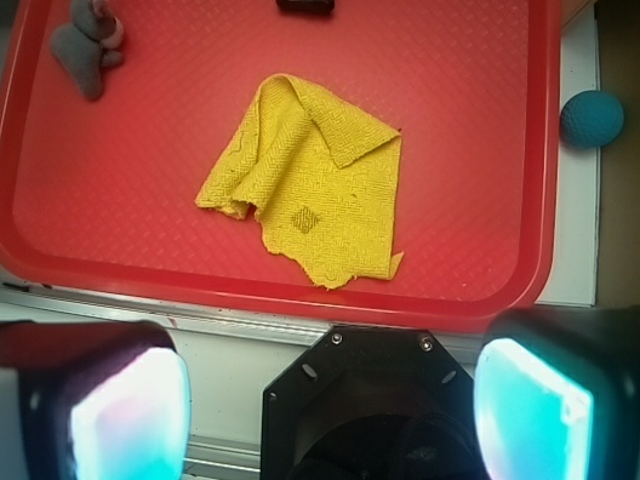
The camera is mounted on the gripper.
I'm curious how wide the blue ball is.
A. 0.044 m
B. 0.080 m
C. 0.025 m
A. 0.044 m
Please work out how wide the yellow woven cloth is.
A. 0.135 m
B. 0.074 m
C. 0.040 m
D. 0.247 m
A. 0.135 m
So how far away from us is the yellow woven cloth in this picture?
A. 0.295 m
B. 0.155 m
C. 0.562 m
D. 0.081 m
A. 0.295 m
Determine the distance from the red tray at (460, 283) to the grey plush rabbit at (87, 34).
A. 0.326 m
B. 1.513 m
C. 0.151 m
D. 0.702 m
A. 0.326 m
